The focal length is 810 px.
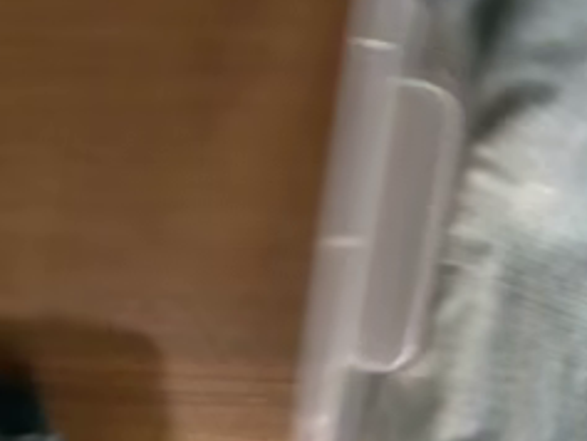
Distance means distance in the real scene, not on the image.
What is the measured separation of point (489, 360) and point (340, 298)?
0.255 feet

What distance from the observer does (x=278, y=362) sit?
358mm

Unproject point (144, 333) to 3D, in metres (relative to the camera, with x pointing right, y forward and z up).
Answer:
(-0.069, 0.369, -0.052)

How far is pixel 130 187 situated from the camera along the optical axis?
363mm

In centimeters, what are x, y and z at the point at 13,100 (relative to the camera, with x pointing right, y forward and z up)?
(-13.0, 37.0, 5.5)

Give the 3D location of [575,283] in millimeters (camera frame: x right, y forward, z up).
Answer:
(98, 281, -22)

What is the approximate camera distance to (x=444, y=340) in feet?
0.985

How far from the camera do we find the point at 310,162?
34.5 centimetres

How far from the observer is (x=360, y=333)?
1.139ft

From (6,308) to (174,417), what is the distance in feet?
0.320

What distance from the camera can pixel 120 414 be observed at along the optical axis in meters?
0.376

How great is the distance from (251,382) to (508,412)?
121mm

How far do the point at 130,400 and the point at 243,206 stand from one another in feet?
0.354

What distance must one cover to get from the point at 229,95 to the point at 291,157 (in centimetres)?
3.8

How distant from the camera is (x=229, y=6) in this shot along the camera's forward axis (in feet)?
1.135

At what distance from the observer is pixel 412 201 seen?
0.334 m

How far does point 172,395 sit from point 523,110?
8.08 inches

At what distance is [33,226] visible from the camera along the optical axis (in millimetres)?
375
